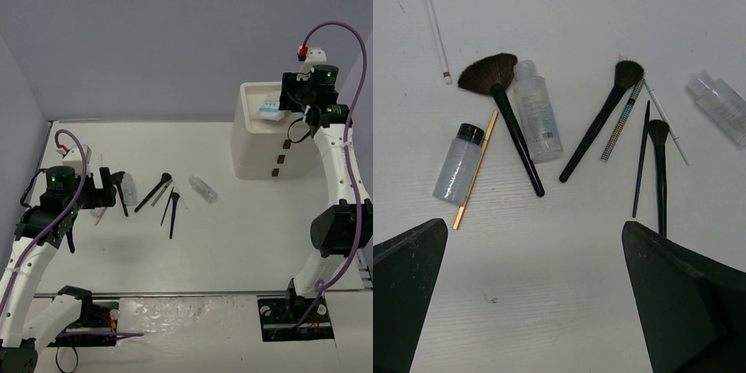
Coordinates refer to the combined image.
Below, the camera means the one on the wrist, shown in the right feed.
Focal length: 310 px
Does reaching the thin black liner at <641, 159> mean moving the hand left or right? Right
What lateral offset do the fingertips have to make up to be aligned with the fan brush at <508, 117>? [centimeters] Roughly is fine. Left by 4 cm
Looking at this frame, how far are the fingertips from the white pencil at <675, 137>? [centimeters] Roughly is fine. Roughly 33 cm
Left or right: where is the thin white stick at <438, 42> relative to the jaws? Left
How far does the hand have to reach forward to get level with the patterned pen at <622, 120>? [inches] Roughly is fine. Roughly 10 in
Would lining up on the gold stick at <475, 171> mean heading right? No
